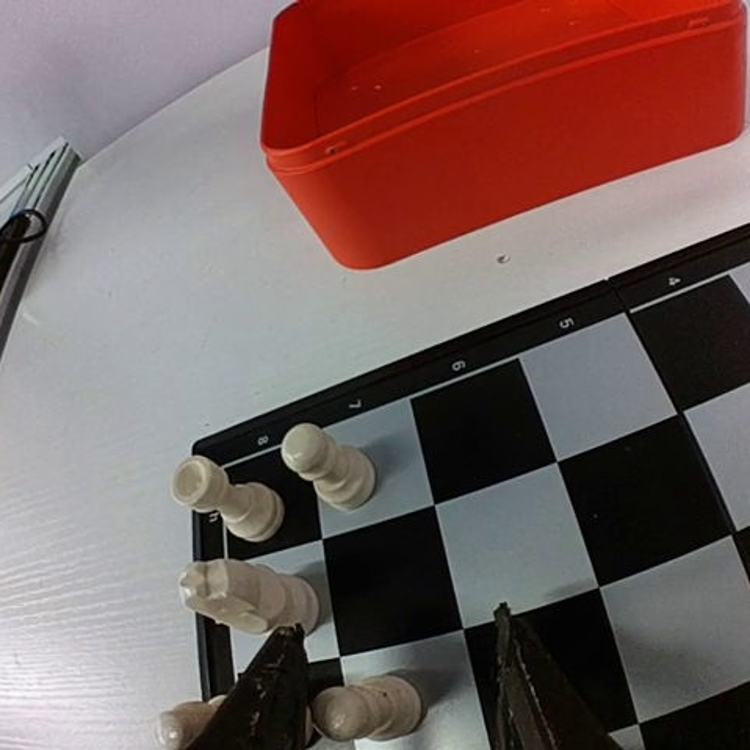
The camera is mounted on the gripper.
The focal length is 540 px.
In its own camera frame, must the tool tip rise or drop to point straight at the cream-white pawn at column 375, row 708? Answer in JSON.
=> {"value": "down"}
For the fingers to point straight at the white pawn at column 340, row 470, how much horizontal and vertical travel is needed? [mm] Answer in JSON. Positive means right and down.
=> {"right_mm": -14, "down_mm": -10}
Forward gap along the tool axis between gripper tips and the white pawn at column 340, row 470? [mm] Answer in JSON.
=> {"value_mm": 46}
